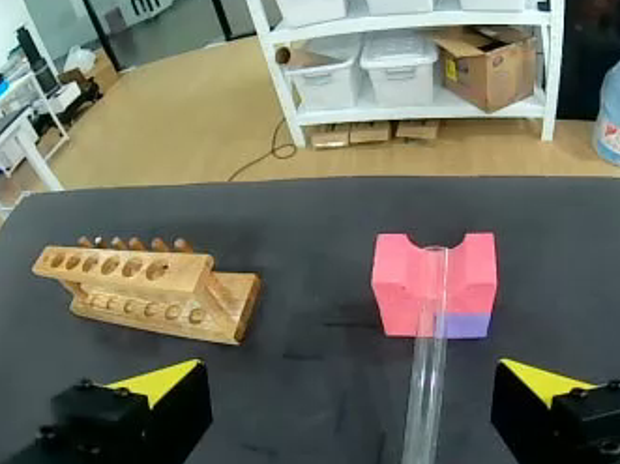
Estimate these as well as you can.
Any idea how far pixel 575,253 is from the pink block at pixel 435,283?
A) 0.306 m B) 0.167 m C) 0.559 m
B)
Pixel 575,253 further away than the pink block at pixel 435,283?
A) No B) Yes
B)
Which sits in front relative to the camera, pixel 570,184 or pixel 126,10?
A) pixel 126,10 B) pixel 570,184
B)
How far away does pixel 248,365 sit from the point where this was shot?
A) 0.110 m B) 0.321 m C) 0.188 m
B)
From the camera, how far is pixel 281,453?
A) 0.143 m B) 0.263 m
B)
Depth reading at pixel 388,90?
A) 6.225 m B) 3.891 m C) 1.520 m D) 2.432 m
C)
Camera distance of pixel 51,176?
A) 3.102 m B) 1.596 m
B)
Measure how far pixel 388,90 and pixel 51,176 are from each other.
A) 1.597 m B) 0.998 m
A)
